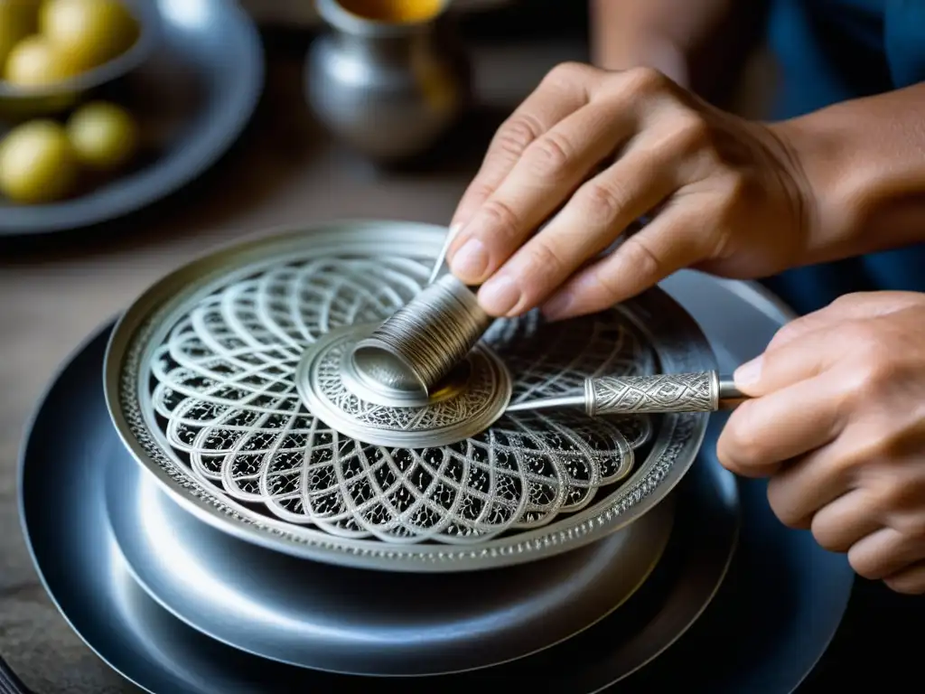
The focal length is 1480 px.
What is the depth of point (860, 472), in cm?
50.1
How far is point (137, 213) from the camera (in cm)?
75.6
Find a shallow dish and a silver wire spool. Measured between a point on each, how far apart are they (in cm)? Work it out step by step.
Shallow dish: at (359, 490), depth ≈ 49.3 cm
Silver wire spool: at (423, 338), depth ≈ 52.1 cm
Gap across the image ≈ 5.5 cm
Depth gap = 52.1 − 49.3 = 2.8 cm
Straight-line distance = √(gap across the image² + depth gap²) = √(5.5² + 2.8²) = 6.2 cm
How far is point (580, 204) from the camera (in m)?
0.56
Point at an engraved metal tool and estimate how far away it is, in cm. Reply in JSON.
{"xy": [647, 395], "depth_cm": 51.2}
